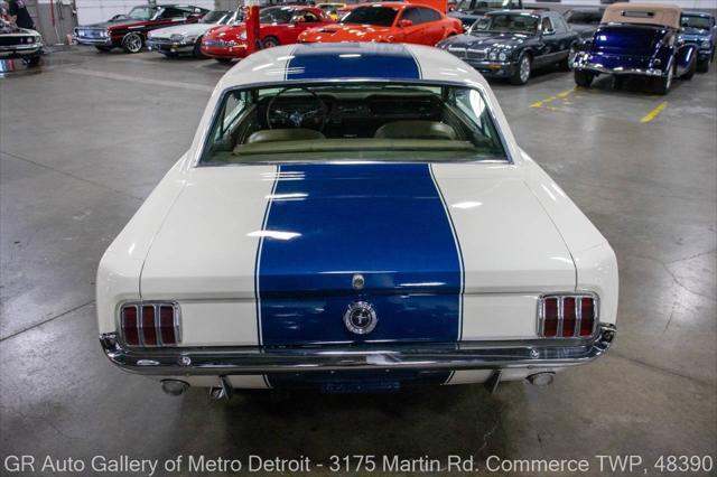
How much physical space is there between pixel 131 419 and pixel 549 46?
38.3 ft

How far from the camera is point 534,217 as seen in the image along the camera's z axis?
227 cm

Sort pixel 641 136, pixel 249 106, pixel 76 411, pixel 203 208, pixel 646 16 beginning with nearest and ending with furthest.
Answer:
pixel 203 208
pixel 76 411
pixel 249 106
pixel 641 136
pixel 646 16

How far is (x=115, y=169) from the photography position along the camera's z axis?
6.59 meters

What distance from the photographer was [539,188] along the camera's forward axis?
2.55m

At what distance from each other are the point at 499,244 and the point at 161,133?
7.03m

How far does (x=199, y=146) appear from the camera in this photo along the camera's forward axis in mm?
2820

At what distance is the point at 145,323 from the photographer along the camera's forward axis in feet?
6.50

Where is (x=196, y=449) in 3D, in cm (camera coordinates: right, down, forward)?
(-69, 91, 254)

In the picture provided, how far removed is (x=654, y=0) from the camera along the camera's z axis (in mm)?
22109

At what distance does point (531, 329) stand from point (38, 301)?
315cm

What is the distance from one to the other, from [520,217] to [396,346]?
70 centimetres

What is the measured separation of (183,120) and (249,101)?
595 centimetres

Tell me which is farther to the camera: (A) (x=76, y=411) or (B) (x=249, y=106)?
(B) (x=249, y=106)

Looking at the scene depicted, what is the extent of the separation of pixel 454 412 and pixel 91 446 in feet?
5.30

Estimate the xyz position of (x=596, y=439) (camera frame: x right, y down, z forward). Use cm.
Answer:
(105, 88, 260)

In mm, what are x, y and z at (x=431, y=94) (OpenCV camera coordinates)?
(449, -881, 3623)

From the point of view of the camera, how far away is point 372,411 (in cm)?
276

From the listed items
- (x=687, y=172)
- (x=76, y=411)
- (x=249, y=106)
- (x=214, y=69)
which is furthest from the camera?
(x=214, y=69)

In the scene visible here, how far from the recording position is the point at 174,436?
8.57ft

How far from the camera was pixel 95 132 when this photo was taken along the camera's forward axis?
832 centimetres

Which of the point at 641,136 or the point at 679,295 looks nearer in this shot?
the point at 679,295

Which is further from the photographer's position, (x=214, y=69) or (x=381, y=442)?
(x=214, y=69)
